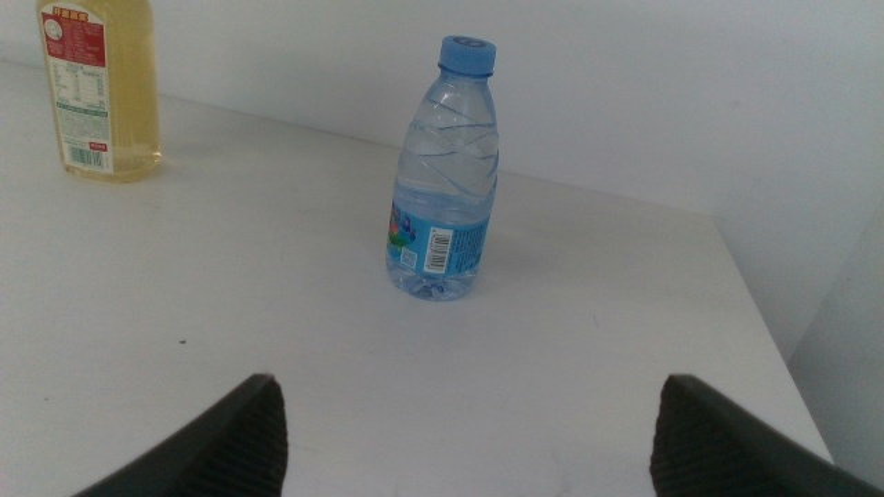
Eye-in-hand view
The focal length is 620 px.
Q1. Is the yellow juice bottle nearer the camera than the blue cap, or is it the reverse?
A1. the blue cap

